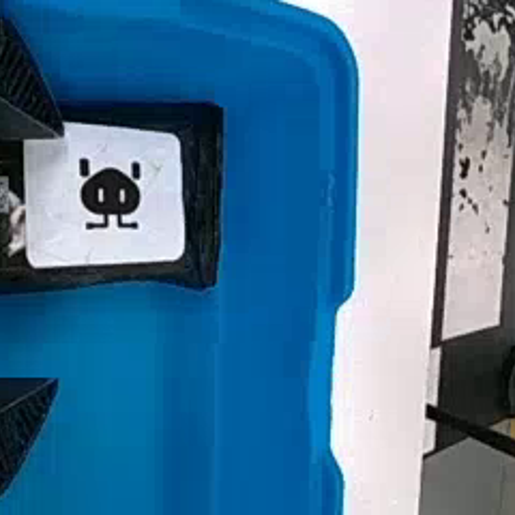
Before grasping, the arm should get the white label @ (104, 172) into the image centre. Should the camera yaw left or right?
Left.
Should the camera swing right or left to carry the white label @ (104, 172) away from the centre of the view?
Right.
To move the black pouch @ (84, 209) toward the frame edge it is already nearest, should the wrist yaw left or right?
Right.
